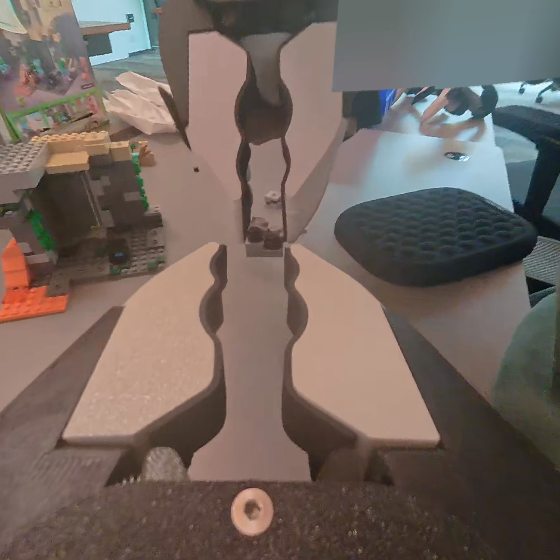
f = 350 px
Query: At what distance from the camera does point x=434, y=294 appear?
Result: About 30 cm.
Query: Quick one: point x=395, y=509 nearer the lens than point x=69, y=265?
Result: Yep.
Query: depth from camera for point x=520, y=251
Result: About 33 cm.
Query: I'd like the distance from the camera to point x=4, y=385.
Result: About 22 cm.
